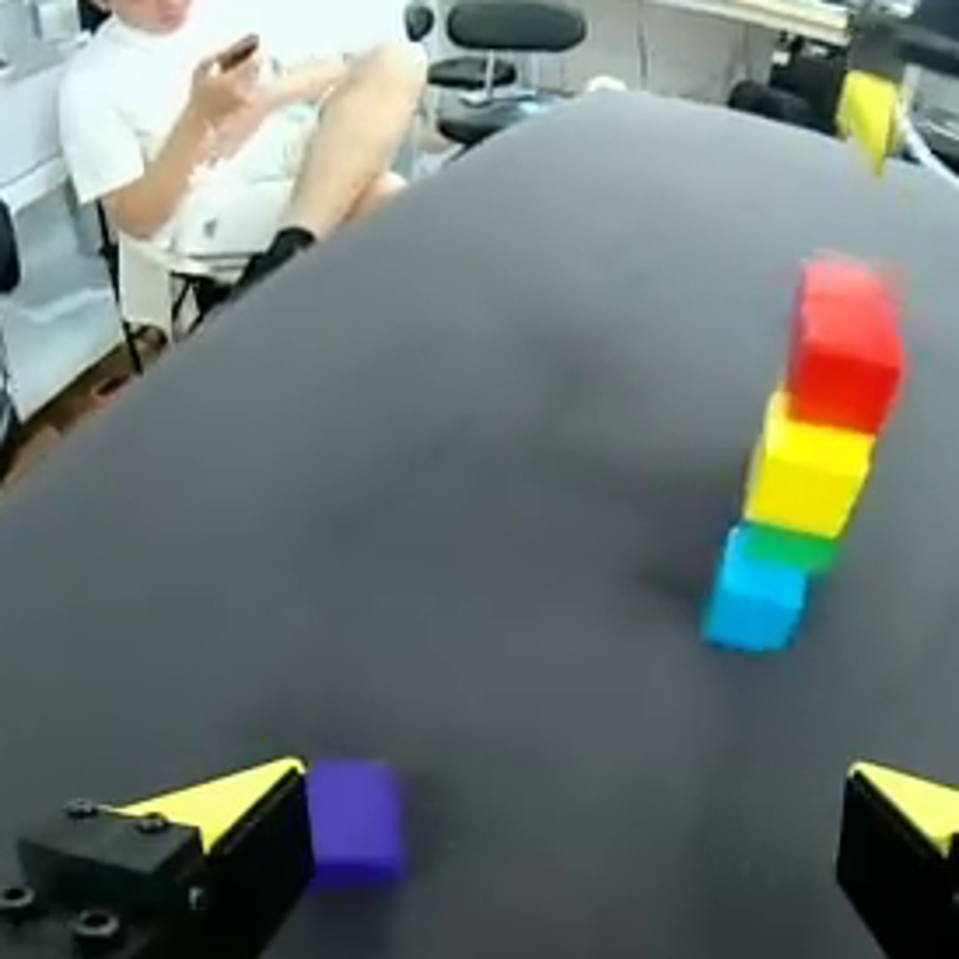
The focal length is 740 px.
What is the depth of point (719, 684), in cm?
25.7
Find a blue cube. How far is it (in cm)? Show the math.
Location: (754, 614)
Opposite edges: (714, 582), (802, 606)
Size in the image = √((802 − 714)² + (606 − 582)²) = 91 px
Actual size ≈ 3.2 cm
Distance from the camera = focal length × actual size ÷ size in the image = 740 × 3.2 ÷ 91 = 26.0 cm
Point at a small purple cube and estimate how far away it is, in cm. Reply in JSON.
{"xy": [348, 789], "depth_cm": 19.0}
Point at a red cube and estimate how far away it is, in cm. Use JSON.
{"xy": [845, 351], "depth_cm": 19.9}
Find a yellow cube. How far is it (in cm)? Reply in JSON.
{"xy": [806, 470], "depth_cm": 21.1}
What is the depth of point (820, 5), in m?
2.08
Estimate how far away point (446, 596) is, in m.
0.27
